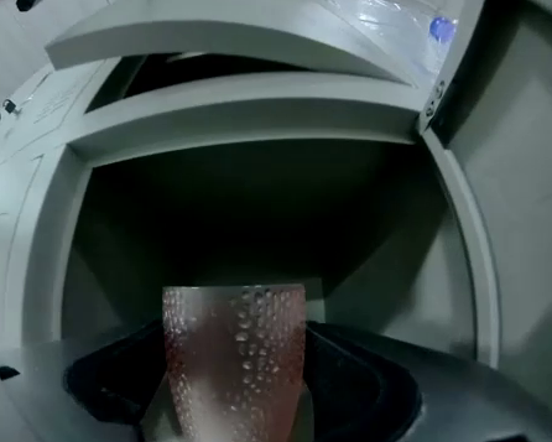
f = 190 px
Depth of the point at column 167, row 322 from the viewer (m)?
0.068 metres.

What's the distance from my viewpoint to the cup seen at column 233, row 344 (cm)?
6.5 centimetres.

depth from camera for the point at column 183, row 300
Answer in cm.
6.8 centimetres.

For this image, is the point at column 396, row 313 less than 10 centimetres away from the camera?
No.

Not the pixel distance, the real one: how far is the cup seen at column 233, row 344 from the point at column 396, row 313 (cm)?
21.4 centimetres.

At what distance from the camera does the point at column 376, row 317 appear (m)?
0.233 metres.

